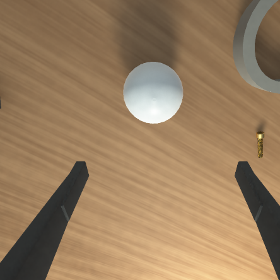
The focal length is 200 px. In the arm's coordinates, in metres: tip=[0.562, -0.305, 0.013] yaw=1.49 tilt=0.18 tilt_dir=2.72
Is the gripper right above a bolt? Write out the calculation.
Bolt: pixel (260, 137)
Spot straight below the gripper: (156, 122)
Error right in the image ≈ 0.125 m
Error up in the image ≈ -0.032 m
Image right, in the arm's axes = (cos(yaw), sin(yaw)) = (cos(1.49), sin(1.49)) = (0.081, 0.997)
Image up, in the arm's axes = (-sin(yaw), cos(yaw)) = (-0.997, 0.081)
Move = error right × image right + error up × image up = 0.125 × (0.081, 0.997) + (-0.032) × (-0.997, 0.081) = (0.042, 0.122) m
Goal = tip + move = (0.562, -0.305) + (0.042, 0.122) = (0.604, -0.183) m
Length of the move = √(0.042² + 0.122²) = 0.129 m
Lined up (within 0.02 m)? 0.129 ≥ 0.02, so no
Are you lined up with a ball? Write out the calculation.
Ball: pixel (152, 92)
Spot straight below the gripper: (156, 122)
Error right in the image ≈ -0.002 m
Error up in the image ≈ 0.030 m
Image right, in the arm's axes = (cos(yaw), sin(yaw)) = (cos(1.49), sin(1.49)) = (0.081, 0.997)
Image up, in the arm's axes = (-sin(yaw), cos(yaw)) = (-0.997, 0.081)
Move = error right × image right + error up × image up = -0.002 × (0.081, 0.997) + 0.030 × (-0.997, 0.081) = (-0.030, 0.000) m
Goal = tip + move = (0.562, -0.305) + (-0.030, 0.000) = (0.532, -0.305) m
Length of the move = √((-0.030)² + 0.000²) = 0.030 m
Lined up (within 0.02 m)? 0.030 ≥ 0.02, so no
